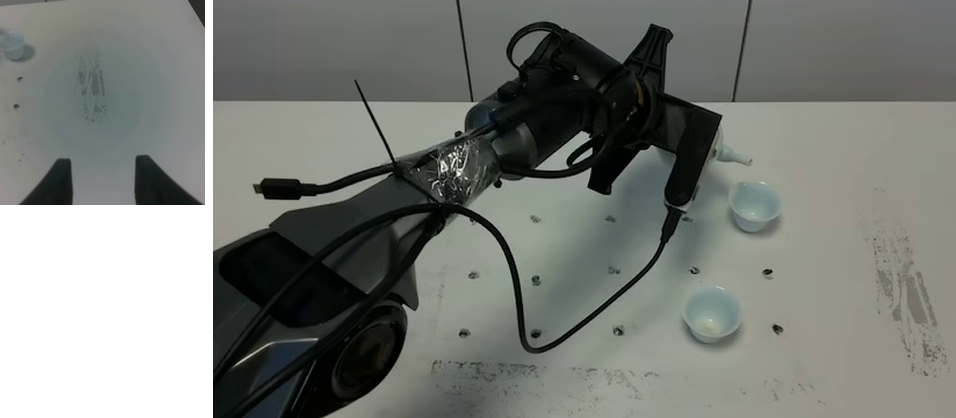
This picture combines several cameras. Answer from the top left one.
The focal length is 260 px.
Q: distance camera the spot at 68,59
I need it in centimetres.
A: roughly 52.8 centimetres
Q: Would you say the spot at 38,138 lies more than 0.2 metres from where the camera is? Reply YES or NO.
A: YES
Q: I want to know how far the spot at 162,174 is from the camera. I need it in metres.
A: roughly 0.097 metres
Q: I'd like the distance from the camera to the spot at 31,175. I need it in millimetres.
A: roughly 370 millimetres
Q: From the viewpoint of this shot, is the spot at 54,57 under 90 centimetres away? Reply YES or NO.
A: YES
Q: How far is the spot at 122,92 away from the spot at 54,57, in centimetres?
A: roughly 16.7 centimetres
